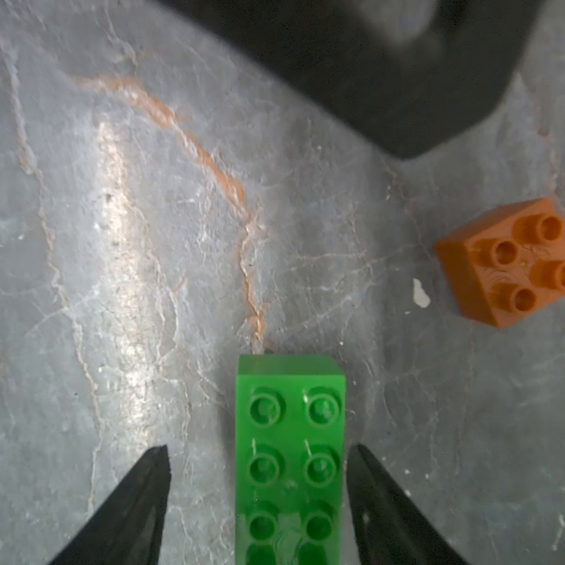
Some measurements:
Q: For alignment with the green brick at x=289, y=416, how should the TCP move sideways and vertically in the tool frame?
A: right: 0.9 centimetres / up: 1.6 centimetres
Q: what is distance of the green brick at x=289, y=416 to the camera
A: roughly 9.0 centimetres
